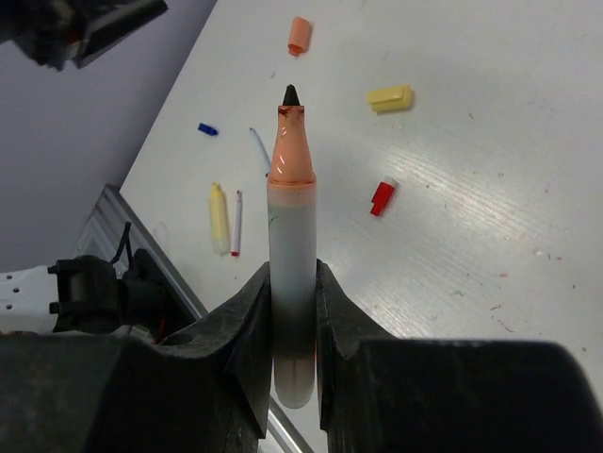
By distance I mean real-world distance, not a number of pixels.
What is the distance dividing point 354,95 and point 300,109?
34.5cm

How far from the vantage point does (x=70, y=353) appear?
3.3cm

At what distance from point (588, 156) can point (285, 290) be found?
0.961 ft

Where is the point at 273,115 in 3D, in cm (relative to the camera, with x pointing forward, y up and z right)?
(49.1, 14.4, -4.7)

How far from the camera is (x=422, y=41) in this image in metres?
0.39

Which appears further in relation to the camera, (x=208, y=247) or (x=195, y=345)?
(x=208, y=247)

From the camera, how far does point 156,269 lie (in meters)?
0.56

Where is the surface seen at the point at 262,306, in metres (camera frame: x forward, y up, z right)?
(0.100, -0.022, -0.013)

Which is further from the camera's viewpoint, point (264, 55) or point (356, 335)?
point (264, 55)

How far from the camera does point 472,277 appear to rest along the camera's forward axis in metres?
0.32

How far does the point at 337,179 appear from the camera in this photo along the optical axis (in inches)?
16.35

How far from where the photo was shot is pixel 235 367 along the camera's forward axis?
6.3cm

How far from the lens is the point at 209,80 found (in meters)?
0.59

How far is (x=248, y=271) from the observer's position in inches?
18.38

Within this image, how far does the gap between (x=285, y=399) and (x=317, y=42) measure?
45.2 cm

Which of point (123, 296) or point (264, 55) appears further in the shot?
point (264, 55)

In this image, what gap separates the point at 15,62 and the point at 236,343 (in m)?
0.66

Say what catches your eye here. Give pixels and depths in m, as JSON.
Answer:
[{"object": "orange pen", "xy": [291, 217], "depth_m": 0.105}]
